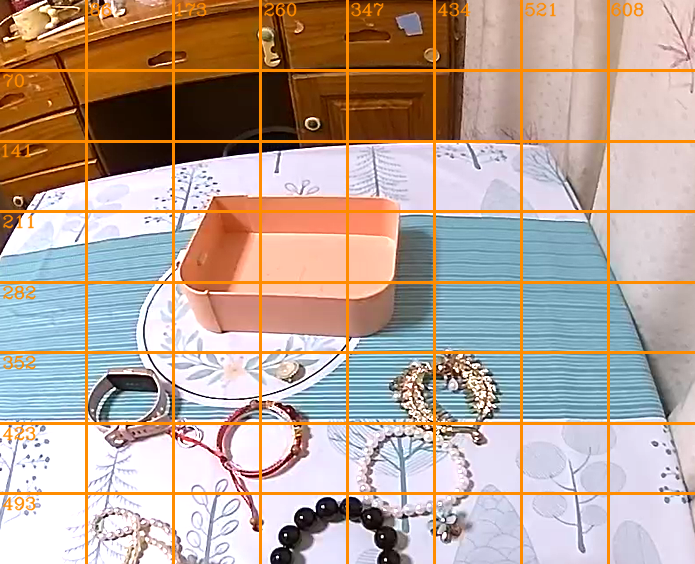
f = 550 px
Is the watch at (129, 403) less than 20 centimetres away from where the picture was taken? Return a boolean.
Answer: false
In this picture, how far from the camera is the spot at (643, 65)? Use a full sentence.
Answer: The image puts the spot at (643, 65) at a depth of 36.8 centimetres.
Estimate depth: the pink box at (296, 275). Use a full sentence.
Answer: From the look of it, the pink box at (296, 275) is 48.5 centimetres from the camera.
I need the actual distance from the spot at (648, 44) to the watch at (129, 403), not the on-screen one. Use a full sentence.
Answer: The estimated distance from the watch at (129, 403) to the spot at (648, 44) is 50.3 centimetres.
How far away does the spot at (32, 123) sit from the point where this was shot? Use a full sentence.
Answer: The spot at (32, 123) sits 114.7 centimetres from the camera.
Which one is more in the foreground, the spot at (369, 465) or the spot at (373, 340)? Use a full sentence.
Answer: Of the spot at (373, 340) and the spot at (369, 465), the one nearer the lens is the spot at (369, 465).
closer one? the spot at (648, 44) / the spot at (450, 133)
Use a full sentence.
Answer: Out of the spot at (648, 44) and the spot at (450, 133), closest to the camera is the spot at (648, 44).
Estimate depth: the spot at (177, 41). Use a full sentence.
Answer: From where the picture was taken, the spot at (177, 41) is about 103.9 centimetres away.
